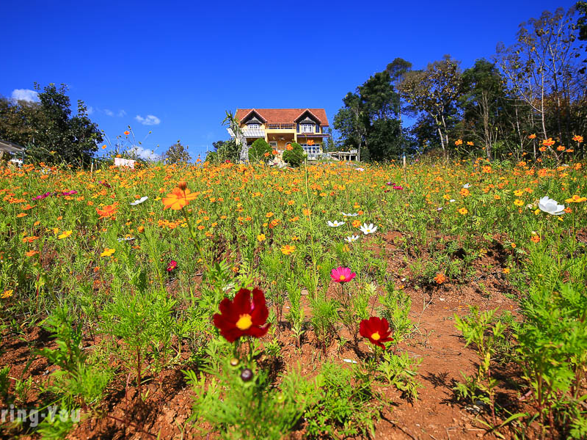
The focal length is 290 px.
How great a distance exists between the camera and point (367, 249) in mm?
2756

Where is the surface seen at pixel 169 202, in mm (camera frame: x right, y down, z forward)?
(-418, -59, 958)

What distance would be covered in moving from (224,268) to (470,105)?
30247mm

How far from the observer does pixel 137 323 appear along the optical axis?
1.15 metres

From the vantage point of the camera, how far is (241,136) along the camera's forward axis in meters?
5.43

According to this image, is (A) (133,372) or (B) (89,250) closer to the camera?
(A) (133,372)

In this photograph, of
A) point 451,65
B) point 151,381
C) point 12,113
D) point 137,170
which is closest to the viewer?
point 151,381

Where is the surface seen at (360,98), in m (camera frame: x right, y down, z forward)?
(8.37, -15.18, 35.88)

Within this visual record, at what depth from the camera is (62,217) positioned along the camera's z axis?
3062 millimetres

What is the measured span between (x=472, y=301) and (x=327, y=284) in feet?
4.38

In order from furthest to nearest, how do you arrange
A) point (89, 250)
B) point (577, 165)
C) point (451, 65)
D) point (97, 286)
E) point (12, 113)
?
point (12, 113) → point (451, 65) → point (577, 165) → point (89, 250) → point (97, 286)

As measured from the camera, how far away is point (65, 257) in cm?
239

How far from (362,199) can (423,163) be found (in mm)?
3682

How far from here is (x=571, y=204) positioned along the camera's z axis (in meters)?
3.11

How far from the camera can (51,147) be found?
9.36 meters

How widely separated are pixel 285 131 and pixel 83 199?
31.6m

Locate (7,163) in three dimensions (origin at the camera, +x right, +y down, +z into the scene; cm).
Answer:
(-606, -121, 600)

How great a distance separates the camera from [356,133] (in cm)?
2862

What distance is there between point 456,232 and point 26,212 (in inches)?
189

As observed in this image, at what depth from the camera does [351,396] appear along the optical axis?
105cm

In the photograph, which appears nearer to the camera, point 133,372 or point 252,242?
point 133,372

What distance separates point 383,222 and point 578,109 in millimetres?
18024

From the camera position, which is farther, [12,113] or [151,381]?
[12,113]
